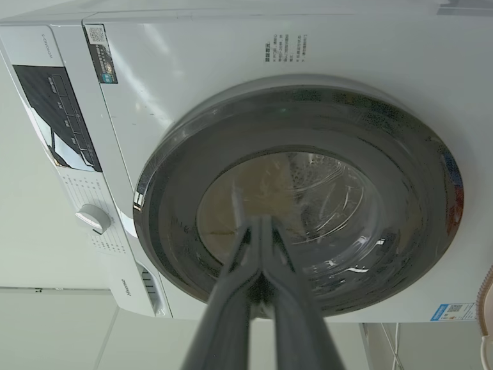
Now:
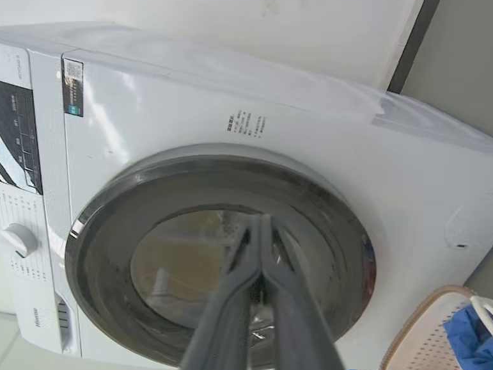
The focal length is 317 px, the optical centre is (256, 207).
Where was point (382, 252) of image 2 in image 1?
[469, 170]
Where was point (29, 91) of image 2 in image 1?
[63, 69]
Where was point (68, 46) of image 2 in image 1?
[88, 13]
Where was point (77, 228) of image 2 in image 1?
[137, 200]
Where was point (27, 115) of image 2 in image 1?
[68, 94]
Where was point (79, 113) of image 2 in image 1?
[114, 80]
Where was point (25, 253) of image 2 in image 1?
[101, 230]
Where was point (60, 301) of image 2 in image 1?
[143, 270]
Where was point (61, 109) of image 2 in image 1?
[96, 80]
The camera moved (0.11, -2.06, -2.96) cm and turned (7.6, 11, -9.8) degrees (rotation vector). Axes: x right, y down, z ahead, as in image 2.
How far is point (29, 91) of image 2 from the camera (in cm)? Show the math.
Same point in image 1: (63, 69)
Lens distortion: small
With the camera's turn undone = (63, 69) rotated by (-7.6, -11, 9.8) degrees = (10, 63)
Disparity in y = 63 − 91 = -28 px
Pixels from centre = 63 − 207 = -144 px
Depth = (focal length × move down − pixels from centre × move ahead) / disparity = (317 × (-2.06) − (-144) × (-2.96)) / (-28) = (-653.02 − 426.24) / (-28) = -1079.26 / (-28) = 38.5 cm
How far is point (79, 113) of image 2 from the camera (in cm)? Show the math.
Same point in image 1: (114, 80)
Lens distortion: small
With the camera's turn undone = (114, 80) rotated by (-7.6, -11, 9.8) degrees = (66, 88)
Disparity in y = 88 − 113 = -25 px
Pixels from centre = 88 − 207 = -119 px
Depth = (focal length × move down − pixels from centre × move ahead) / disparity = (317 × (-2.06) − (-119) × (-2.96)) / (-25) = (-653.02 − 352.24) / (-25) = -1005.26 / (-25) = 40.2 cm
